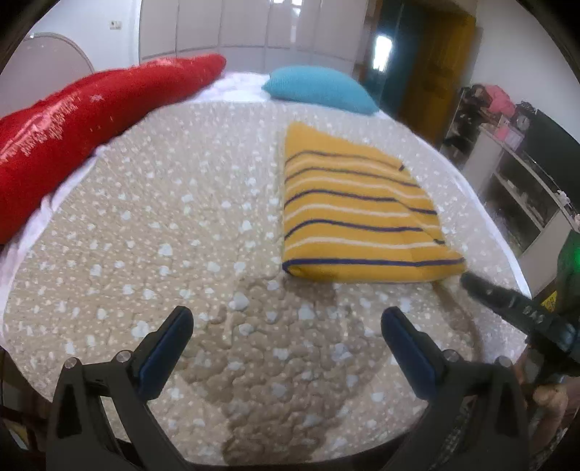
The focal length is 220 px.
**Guess how far the spot at column 401, row 273 is from the lens.
1) 9.4 centimeters
2) 41.5 centimeters
3) 4.4 centimeters
4) 19.7 centimeters**
4

**Which is nearer in depth, the spot at column 191, row 356 or the spot at column 259, row 183?
1) the spot at column 259, row 183
2) the spot at column 191, row 356**
2

**Please determine how far apart the spot at column 252, row 192 and the spot at column 259, row 183 are.**
2.5 centimeters.

**what is distance of the spot at column 260, row 94 to the camera
1) 333.2 centimeters
2) 34.3 centimeters
3) 156.1 centimeters
4) 73.1 centimeters**
4

**Tell me the distance between the camera and the spot at column 402, row 147.
1) 50.3 centimeters
2) 75.0 centimeters**
1

**Which is more close to camera, the spot at column 196, row 340 or the spot at column 252, row 192?
1) the spot at column 196, row 340
2) the spot at column 252, row 192**
1

**Find the distance between the spot at column 401, row 273 and the spot at column 196, row 340.
1) 19.6 centimeters
2) 32.1 centimeters
3) 12.0 centimeters
4) 52.5 centimeters**
1

